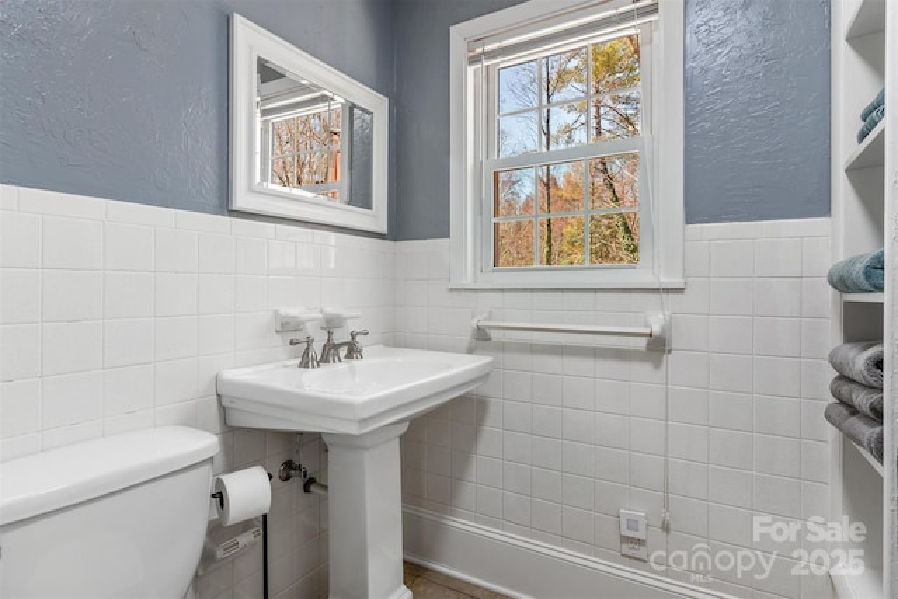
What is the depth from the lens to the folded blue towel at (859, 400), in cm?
96.3
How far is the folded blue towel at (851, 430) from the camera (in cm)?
96.6
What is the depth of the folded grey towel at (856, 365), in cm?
93.7
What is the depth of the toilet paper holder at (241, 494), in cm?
114.5
